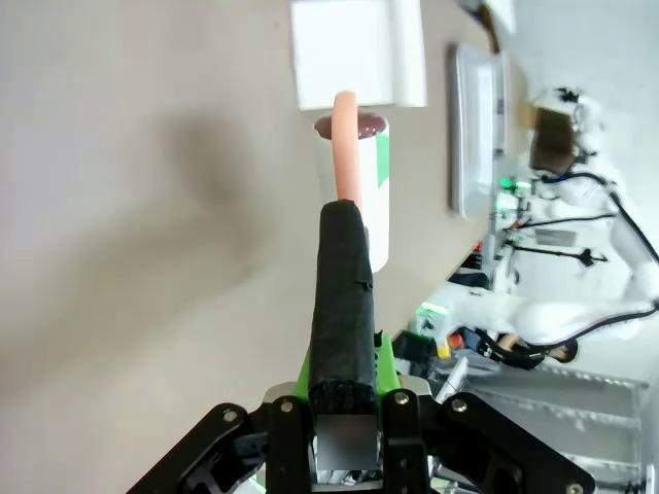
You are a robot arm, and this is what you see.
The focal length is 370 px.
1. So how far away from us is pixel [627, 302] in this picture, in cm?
77.7 centimetres
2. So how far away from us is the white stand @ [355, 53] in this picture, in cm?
29.1 centimetres
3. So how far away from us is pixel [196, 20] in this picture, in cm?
20.5 centimetres
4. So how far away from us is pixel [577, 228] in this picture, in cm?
254.3 centimetres
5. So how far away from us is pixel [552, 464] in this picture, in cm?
7.0 centimetres
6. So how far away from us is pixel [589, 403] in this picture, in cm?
322.3 centimetres
